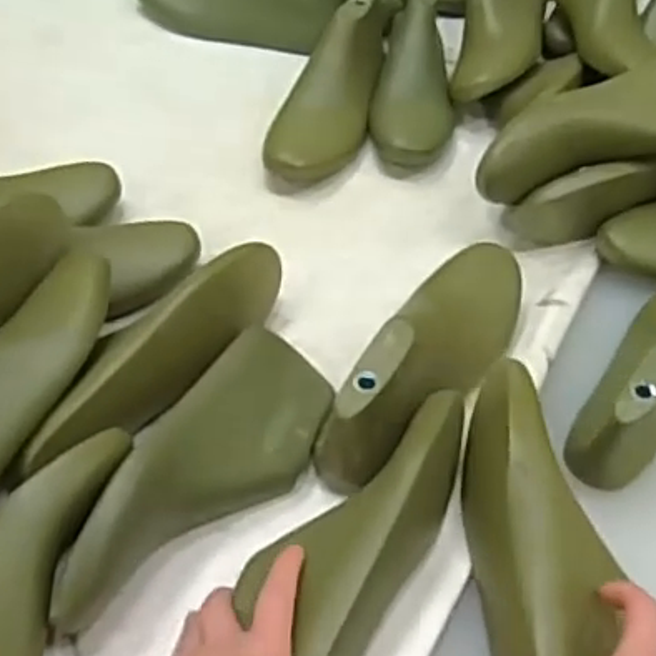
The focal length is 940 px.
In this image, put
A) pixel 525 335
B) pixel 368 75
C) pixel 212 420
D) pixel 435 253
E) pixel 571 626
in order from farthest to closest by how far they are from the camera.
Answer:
pixel 368 75
pixel 435 253
pixel 525 335
pixel 212 420
pixel 571 626

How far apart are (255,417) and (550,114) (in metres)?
0.330

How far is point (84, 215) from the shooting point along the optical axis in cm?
74.6

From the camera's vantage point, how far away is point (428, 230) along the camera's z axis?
79.1cm

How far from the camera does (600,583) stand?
53.2 centimetres

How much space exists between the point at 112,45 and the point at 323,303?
0.427 metres

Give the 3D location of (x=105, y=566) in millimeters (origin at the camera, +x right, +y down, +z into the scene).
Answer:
(-123, 132, 532)

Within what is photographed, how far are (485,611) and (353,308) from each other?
0.863 feet

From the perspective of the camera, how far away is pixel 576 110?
71.1 cm

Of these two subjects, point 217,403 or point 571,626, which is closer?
point 571,626

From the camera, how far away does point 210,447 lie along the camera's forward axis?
580 millimetres

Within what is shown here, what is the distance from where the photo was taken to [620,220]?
2.440ft

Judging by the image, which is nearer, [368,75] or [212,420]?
[212,420]

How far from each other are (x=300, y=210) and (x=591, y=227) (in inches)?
9.46

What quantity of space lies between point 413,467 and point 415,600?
0.085 metres

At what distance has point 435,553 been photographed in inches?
23.14

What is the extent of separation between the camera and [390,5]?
0.948 meters

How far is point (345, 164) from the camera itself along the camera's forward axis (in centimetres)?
83.5

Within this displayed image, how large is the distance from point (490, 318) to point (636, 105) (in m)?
0.208

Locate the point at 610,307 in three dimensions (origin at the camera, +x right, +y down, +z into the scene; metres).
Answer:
(0.221, -0.017, 0.725)

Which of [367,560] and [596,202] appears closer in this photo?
[367,560]

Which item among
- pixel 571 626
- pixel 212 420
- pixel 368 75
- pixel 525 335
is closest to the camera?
pixel 571 626

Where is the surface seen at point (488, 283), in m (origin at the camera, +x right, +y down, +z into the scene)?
(0.118, -0.033, 0.681)
